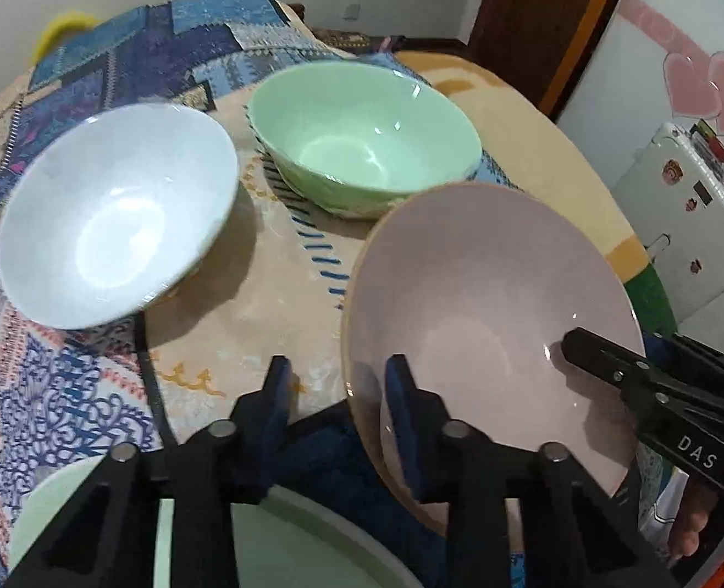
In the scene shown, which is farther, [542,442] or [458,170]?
[458,170]

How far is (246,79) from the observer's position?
0.299m

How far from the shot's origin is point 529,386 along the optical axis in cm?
15.8

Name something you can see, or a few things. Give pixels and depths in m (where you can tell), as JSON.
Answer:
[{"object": "wooden door", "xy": [549, 8]}, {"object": "green bowl", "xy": [368, 134], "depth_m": 0.230}, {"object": "pale green plate", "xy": [313, 558], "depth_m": 0.095}, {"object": "white cabinet", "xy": [692, 211]}, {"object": "pink plate", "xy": [477, 299], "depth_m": 0.169}, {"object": "white bowl", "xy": [115, 222], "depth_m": 0.162}]

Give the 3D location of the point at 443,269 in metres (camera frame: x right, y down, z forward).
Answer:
(0.038, -0.011, 0.156)

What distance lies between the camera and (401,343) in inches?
5.68

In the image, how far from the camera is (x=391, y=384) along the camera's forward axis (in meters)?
0.102

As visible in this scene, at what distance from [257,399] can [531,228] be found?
148mm

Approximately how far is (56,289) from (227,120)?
160 millimetres

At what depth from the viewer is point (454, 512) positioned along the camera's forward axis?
0.057m

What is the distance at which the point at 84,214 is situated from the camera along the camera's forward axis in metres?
0.154

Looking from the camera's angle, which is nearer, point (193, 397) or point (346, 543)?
point (346, 543)

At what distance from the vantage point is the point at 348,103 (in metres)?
0.220

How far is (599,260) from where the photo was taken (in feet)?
0.490

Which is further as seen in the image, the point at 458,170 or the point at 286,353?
the point at 458,170

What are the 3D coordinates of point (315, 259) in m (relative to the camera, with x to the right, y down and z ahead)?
(-0.024, -0.018, 0.175)

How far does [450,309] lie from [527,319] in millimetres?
46

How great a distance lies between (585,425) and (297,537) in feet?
0.465
